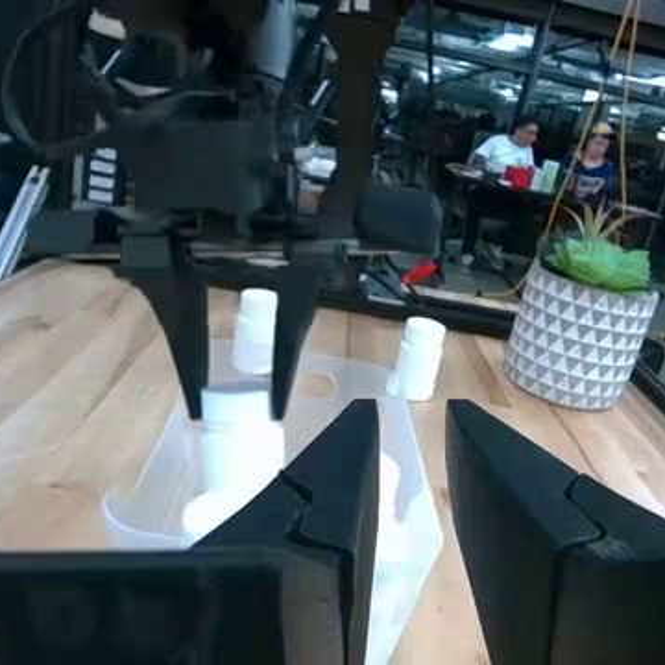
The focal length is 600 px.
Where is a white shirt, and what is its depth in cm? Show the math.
Location: (505, 156)
Edge pixels: (482, 158), (529, 147)
Apparent size = √((529 − 482)² + (158 − 147)²) = 48 px
Real size ≈ 27.6 cm
Depth = focal length × real size / apparent size = 600 × 27.6 / 48 = 345.0 cm
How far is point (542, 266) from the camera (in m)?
0.632
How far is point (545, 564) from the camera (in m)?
0.066
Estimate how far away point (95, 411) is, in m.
0.443
